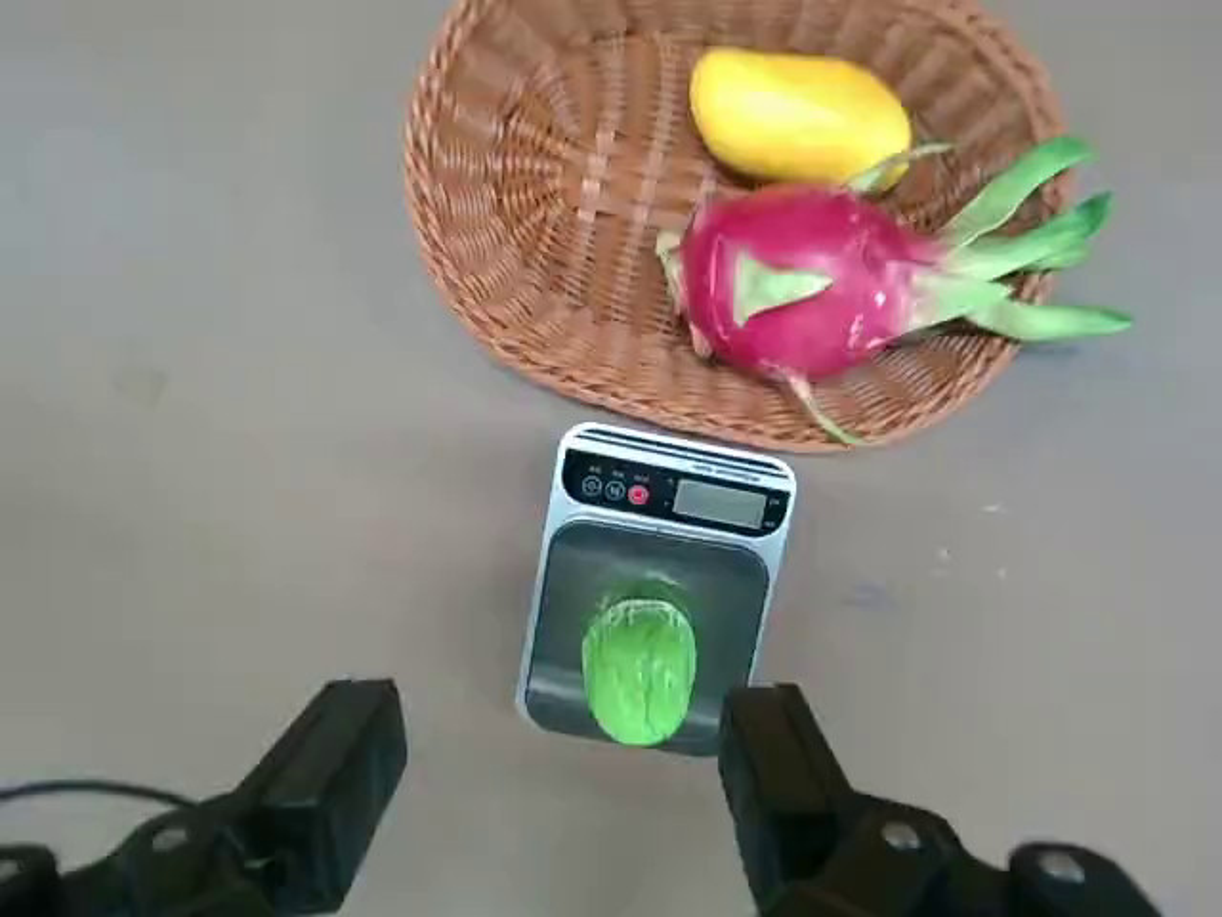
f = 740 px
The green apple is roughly 6.3 centimeters across.
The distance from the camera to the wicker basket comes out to 44.3 centimeters.
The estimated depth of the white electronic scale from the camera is 45.8 centimeters.
